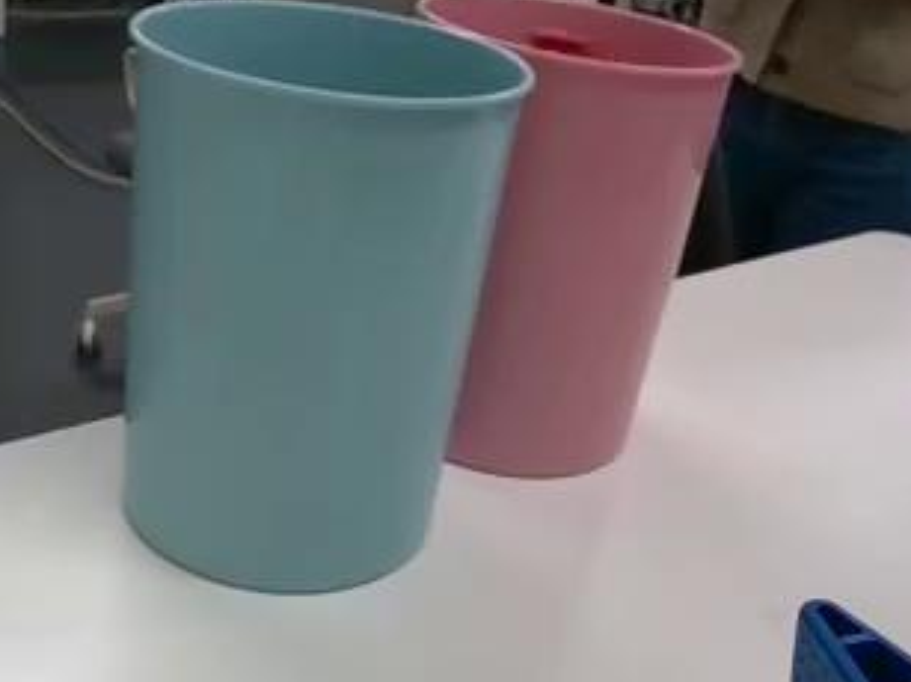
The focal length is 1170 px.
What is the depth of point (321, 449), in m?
0.443
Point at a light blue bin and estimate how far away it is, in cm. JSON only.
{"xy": [301, 312], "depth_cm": 41.3}
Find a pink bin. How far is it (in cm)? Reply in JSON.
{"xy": [571, 256], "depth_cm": 53.1}
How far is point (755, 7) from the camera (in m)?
1.415
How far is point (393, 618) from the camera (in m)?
0.471
